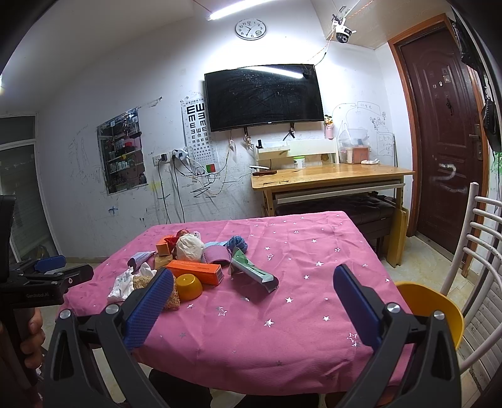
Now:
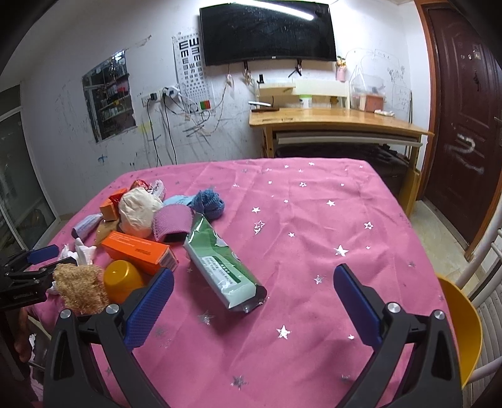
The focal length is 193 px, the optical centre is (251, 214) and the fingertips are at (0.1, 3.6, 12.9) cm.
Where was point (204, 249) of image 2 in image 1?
[243, 263]
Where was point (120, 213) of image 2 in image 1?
[176, 249]
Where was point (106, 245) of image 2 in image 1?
[171, 267]
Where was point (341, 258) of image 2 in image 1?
[319, 266]
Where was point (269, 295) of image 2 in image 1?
[279, 284]
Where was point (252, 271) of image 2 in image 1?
[271, 273]
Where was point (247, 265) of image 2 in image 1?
[265, 274]
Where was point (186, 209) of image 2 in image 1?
[223, 248]
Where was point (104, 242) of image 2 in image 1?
[168, 265]
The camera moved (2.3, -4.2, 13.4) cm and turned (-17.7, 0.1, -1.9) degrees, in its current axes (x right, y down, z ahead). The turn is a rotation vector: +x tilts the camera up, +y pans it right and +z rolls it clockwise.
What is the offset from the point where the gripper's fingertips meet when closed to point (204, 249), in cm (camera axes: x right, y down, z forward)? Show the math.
Same point in image 1: (243, 263)
Lens distortion: small
Corrected for the turn = (243, 263) rotated by (17.7, -0.1, 1.9) degrees = (242, 202)
Parallax in y = 202 - 249 = -47 px
Pixels from centre = 202 - 214 = -12 px
Depth = (focal length * move down - pixels from centre * move ahead) / parallax = (193 * (-4.2) - (-12) * 13.4) / (-47) = (-810.6 - (-160.8)) / (-47) = -649.8 / (-47) = 13.8 cm
Right of the camera: about -3.5 cm
Down from the camera: about 2.6 cm
From the fingertips = (right, down, depth) - fingertips = (-3.5, 2.6, 13.8) - (0.1, 3.6, 12.9) = (-3.6, -1.0, 0.9) cm
Between the fingers? maybe
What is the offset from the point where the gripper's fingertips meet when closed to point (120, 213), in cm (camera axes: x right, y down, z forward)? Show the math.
Same point in image 1: (176, 249)
Lens distortion: too large to triangulate
Depth: about 18.9 cm
Right of the camera: about -15.4 cm
Down from the camera: about -0.1 cm
From the fingertips = (right, down, depth) - fingertips = (-15.4, -0.1, 18.9) - (0.1, 3.6, 12.9) = (-15.5, -3.7, 6.0) cm
Between the fingers? no
